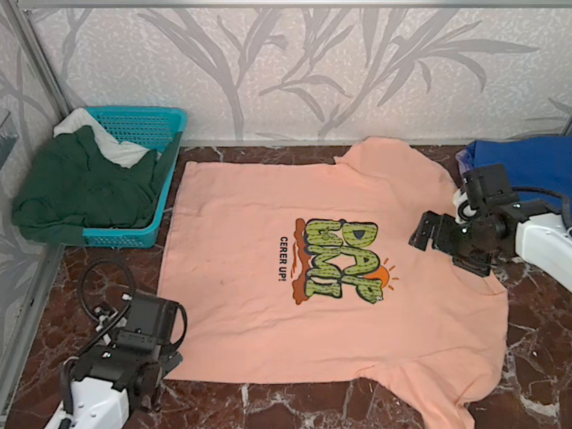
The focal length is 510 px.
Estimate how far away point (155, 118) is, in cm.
119.5
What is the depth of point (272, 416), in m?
0.84
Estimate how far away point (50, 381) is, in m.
0.88
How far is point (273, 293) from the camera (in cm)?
98.6
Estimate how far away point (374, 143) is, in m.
1.25
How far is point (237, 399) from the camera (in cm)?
85.7
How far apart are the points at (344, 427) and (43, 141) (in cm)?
85.7
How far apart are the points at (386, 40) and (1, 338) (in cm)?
97.0
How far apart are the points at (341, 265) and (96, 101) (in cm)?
67.9
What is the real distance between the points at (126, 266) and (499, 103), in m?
0.92
